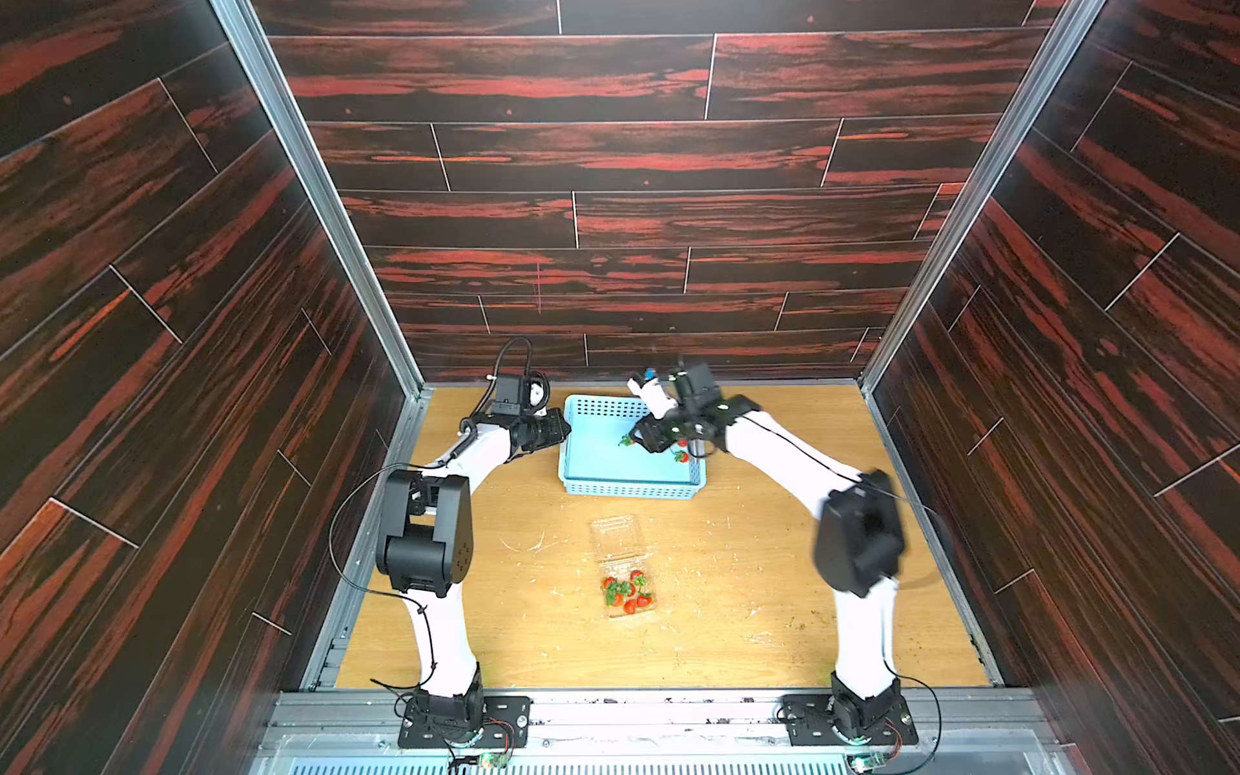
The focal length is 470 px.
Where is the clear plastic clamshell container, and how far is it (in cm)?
(630, 588), 87.6 cm
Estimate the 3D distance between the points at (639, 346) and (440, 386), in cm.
53.9
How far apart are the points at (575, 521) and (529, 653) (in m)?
0.260
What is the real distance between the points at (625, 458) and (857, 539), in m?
0.584
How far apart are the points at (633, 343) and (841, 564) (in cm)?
74.4
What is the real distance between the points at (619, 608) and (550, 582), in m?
0.141
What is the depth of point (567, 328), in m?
1.106
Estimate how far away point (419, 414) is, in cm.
119.5
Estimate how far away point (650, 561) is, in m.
0.926
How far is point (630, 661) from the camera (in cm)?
81.6
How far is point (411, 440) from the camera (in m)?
1.145
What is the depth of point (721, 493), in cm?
100.9
